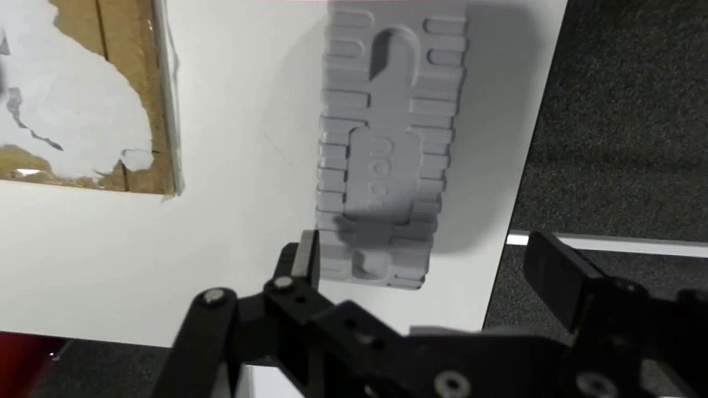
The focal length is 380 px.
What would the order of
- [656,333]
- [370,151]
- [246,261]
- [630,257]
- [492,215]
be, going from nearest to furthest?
1. [656,333]
2. [370,151]
3. [492,215]
4. [246,261]
5. [630,257]

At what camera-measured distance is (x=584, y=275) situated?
118 millimetres

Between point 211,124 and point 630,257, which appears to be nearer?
point 211,124

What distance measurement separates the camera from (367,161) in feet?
0.493

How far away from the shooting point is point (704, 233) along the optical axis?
1.009m

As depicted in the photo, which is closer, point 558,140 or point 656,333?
point 656,333

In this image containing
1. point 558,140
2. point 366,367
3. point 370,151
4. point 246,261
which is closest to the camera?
point 366,367

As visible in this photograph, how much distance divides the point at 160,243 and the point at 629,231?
3.848ft

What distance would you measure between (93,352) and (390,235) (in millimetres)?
1561

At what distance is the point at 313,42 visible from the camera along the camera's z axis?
18.7cm

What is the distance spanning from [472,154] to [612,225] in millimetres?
1037

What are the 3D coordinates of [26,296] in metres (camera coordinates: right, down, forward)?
(-0.221, 0.067, 0.260)

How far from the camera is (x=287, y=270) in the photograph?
12.5 centimetres

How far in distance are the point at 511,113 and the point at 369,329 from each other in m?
0.151

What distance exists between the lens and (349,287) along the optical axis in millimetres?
242

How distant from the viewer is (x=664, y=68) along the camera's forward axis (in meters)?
0.858

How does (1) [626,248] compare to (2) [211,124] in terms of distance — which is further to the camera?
(1) [626,248]

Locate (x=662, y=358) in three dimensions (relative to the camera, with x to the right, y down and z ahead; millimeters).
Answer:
(87, 44, 105)

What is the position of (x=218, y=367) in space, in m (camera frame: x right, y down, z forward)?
(-0.027, 0.036, 0.080)

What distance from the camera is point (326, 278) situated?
0.181 meters

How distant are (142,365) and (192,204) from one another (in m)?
1.396

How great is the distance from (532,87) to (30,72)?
0.257 m

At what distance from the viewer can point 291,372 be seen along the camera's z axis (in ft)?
0.359
